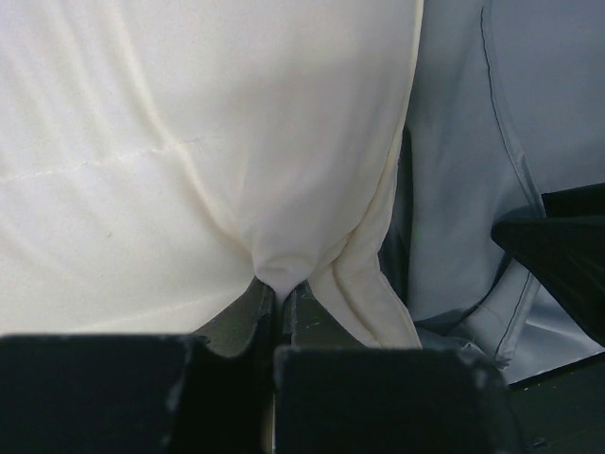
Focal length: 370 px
### Which is nearer to the camera, would you say: point (597, 137) or point (409, 140)?
point (409, 140)

### What's the range from the camera to point (566, 298), in m? Leave out the unit.
0.190

### Relative to point (72, 81), how far back does point (488, 101) sit, in m? Leave out the unit.
0.032

